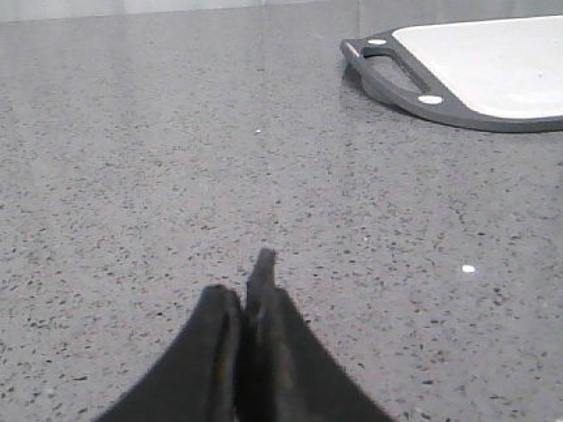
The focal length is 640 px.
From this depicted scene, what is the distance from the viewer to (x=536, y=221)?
290mm

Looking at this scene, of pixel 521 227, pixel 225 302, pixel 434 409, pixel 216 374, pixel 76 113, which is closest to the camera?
pixel 216 374

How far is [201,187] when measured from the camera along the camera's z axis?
0.331m

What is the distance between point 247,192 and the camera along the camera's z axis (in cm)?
32.4

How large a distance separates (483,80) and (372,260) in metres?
0.232

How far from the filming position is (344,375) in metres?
0.089

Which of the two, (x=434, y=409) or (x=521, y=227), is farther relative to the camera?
(x=521, y=227)

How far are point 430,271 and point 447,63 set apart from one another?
0.876 ft

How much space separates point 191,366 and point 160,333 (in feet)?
0.483

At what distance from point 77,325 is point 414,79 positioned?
0.317 meters

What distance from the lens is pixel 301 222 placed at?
0.970 feet

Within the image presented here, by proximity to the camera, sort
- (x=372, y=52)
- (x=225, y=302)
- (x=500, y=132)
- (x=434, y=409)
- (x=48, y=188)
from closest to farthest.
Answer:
(x=225, y=302)
(x=434, y=409)
(x=48, y=188)
(x=500, y=132)
(x=372, y=52)

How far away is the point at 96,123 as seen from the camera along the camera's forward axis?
1.377ft

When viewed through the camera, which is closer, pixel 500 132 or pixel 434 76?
pixel 500 132

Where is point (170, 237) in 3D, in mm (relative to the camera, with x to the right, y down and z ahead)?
(-50, 12, 288)

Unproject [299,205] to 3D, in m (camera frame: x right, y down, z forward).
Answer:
(0.009, -0.003, 0.311)

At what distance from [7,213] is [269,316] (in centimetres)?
24.6

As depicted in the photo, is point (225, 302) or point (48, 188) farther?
point (48, 188)

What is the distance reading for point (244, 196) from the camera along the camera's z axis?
1.053ft

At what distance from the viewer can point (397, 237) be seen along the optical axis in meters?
0.282

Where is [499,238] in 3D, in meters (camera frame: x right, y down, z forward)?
(0.093, 0.011, 0.279)

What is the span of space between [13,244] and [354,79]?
28.5cm

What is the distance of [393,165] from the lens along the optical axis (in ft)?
1.137
